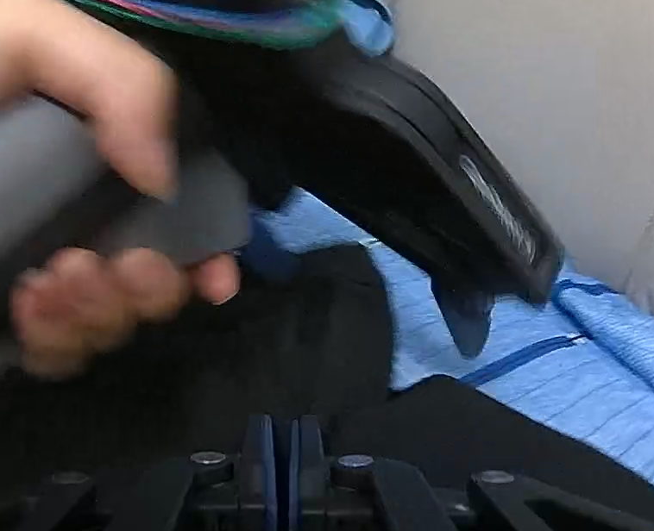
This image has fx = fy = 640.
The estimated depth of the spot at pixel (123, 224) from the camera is 15 centimeters.
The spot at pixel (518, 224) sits 16 centimeters from the camera.
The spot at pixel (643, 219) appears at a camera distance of 34 centimeters.
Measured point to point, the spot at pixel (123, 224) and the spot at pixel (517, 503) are 11 centimeters apart.
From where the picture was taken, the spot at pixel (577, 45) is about 38 centimeters away.
